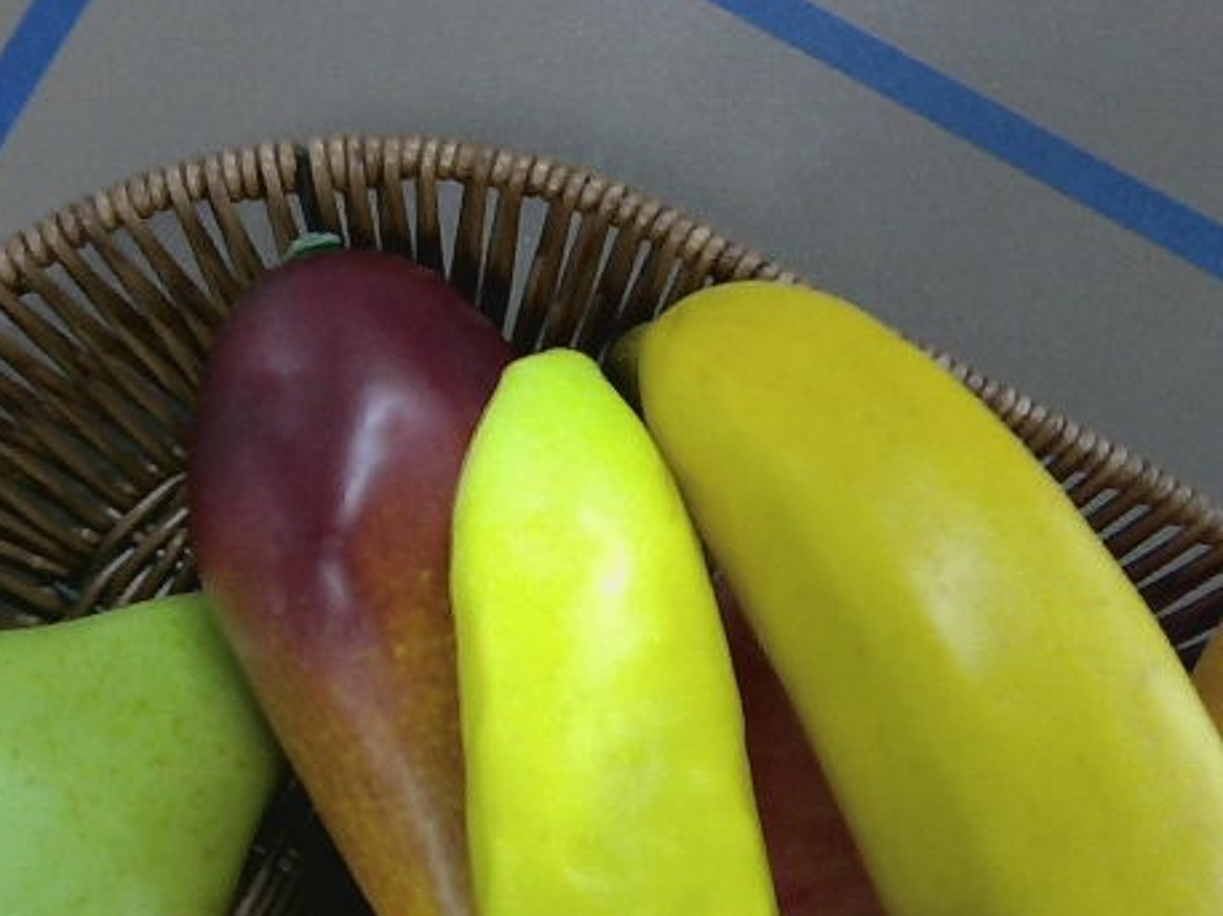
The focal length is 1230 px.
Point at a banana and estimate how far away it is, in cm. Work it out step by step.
Location: (1048, 805)
Opposite edges: (831, 774), (1155, 623)
Size in pixels = sqrt((1155 - 831)^2 + (774 - 623)^2) = 357 px
Physical size ≈ 4.0 cm
Depth = focal length * physical size / size in pixels = 1230 * 4.0 / 357 = 13.8 cm
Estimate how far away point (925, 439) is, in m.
0.142
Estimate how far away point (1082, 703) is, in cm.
12.8
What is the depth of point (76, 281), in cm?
21.5
